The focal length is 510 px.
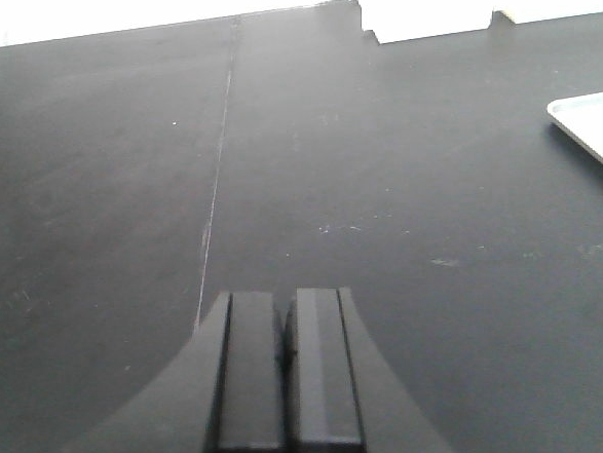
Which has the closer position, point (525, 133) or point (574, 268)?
point (574, 268)

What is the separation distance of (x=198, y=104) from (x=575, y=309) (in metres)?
0.392

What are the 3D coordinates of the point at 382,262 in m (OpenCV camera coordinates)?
(0.050, 0.022, 0.314)

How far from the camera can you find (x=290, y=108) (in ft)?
1.611

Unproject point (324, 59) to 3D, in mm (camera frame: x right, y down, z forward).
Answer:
(27, -195, 579)

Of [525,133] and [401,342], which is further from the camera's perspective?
[525,133]

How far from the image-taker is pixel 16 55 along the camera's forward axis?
0.715 m

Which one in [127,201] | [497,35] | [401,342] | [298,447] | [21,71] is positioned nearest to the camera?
[298,447]

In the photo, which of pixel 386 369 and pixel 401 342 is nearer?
pixel 386 369

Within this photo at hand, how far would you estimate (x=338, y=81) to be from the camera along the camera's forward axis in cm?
52.6

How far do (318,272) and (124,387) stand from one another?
0.126 metres

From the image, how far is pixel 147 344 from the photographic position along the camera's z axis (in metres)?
0.284

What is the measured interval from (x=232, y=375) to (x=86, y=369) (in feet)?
0.724

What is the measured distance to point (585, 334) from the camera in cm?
26.2

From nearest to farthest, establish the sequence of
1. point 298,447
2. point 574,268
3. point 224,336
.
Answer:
point 298,447 → point 224,336 → point 574,268

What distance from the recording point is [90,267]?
1.111 ft

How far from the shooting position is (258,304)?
0.354ft

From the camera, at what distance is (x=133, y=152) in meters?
0.456

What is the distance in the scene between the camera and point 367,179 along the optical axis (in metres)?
0.383

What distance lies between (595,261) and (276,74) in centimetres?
37.8

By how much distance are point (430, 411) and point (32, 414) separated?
0.196m

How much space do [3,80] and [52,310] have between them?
0.470 m

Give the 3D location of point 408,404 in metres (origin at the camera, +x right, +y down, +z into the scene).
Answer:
(0.016, 0.027, 0.080)
